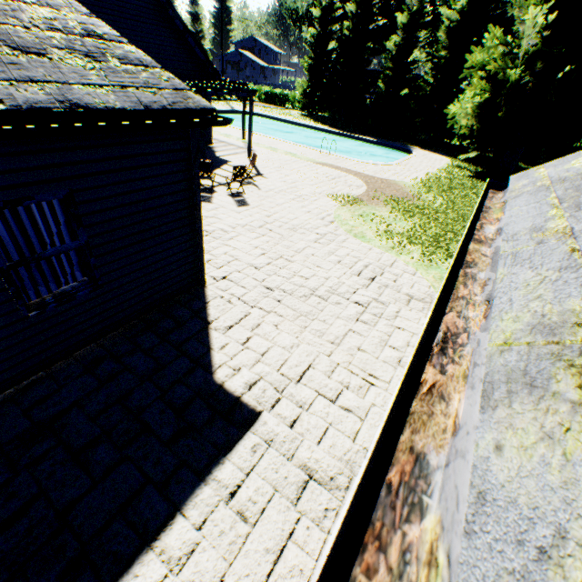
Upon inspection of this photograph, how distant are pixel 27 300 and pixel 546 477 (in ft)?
18.6

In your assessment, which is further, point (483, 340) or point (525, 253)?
point (525, 253)

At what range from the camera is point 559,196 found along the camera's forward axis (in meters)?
2.00

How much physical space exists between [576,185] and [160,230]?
5.32 meters

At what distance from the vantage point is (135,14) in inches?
461

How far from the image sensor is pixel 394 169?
1853 cm

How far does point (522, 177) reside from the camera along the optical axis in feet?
9.91

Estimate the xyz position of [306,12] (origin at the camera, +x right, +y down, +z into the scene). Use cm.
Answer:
(230, -4277, 4466)

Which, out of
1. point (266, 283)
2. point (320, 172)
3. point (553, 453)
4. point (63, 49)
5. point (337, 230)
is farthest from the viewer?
point (320, 172)

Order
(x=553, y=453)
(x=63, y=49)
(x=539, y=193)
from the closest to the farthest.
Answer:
(x=553, y=453)
(x=539, y=193)
(x=63, y=49)

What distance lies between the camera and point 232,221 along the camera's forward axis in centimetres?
950

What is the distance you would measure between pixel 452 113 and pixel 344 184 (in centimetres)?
1445

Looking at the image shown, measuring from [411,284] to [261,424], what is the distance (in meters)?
5.55

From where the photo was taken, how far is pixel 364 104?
3412 centimetres

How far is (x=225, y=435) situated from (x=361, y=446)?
1937 millimetres

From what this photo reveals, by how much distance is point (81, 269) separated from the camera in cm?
464

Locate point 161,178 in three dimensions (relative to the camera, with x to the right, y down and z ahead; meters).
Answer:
(-2.11, -1.83, 4.73)

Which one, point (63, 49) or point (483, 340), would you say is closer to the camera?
point (483, 340)

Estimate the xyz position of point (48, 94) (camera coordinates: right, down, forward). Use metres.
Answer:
(-2.59, -2.10, 3.11)

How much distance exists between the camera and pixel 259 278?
7.12 meters

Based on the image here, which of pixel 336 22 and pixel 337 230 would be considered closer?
pixel 337 230

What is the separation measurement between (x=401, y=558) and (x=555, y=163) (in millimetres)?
3867

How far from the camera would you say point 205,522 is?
3.25m
